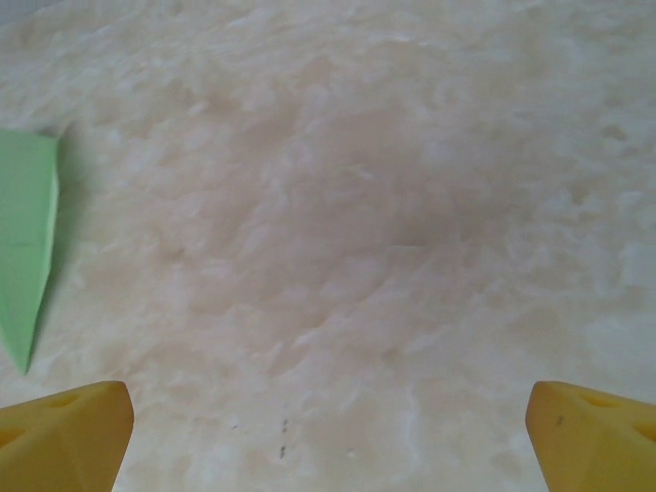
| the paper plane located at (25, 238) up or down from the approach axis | Down. |
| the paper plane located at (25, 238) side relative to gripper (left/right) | Left. |
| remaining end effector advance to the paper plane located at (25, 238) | 9.3 inches. |
